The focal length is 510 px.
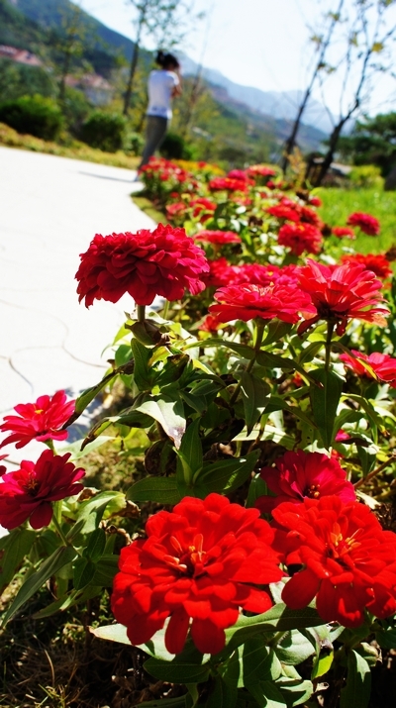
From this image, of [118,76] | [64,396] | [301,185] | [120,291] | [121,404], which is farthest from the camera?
[118,76]

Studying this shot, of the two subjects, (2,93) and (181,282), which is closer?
(181,282)

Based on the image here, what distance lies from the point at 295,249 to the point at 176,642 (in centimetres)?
174

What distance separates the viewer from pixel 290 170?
31.1ft

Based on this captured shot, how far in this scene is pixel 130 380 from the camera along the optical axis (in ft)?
3.76

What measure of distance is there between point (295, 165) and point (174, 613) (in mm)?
6662

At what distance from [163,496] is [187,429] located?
0.12 metres

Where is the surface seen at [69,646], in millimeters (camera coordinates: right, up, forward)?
(-285, -649, 1144)

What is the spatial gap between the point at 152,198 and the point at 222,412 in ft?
20.8

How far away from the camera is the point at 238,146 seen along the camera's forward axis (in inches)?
1889

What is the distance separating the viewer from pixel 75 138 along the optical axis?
56.7 ft

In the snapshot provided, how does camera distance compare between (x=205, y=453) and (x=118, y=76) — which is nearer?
(x=205, y=453)

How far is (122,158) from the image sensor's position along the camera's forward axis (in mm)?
13266

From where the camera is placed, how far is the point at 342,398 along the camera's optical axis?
1115mm

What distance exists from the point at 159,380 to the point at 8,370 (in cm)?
128

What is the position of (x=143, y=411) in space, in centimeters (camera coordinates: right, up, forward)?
(-9, -9, 83)

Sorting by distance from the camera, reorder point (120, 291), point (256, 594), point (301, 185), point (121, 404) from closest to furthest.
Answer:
point (256, 594)
point (120, 291)
point (121, 404)
point (301, 185)

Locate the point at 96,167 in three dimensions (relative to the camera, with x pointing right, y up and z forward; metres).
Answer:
(-2.07, 3.80, 10.52)

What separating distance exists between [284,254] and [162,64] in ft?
20.9

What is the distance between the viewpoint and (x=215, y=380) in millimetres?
1000

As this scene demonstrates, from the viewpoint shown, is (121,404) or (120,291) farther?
(121,404)

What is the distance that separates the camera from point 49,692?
3.30ft

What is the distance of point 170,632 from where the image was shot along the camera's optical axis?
522 millimetres
